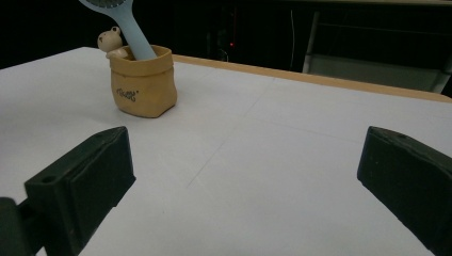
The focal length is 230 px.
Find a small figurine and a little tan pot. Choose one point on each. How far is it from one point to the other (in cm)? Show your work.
Small figurine: at (109, 40), depth ≈ 26.4 cm
Little tan pot: at (143, 88), depth ≈ 27.7 cm
Offset in the image plane ≈ 6.4 cm
Depth offset = 27.7 - 26.4 = 1.3 cm
Total distance = sqrt(offset in the image plane^2 + depth offset^2) = sqrt(6.4^2 + 1.3^2) = 6.5 cm
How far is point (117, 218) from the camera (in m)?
0.178
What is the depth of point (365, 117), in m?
0.297
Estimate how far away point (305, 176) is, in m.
0.212
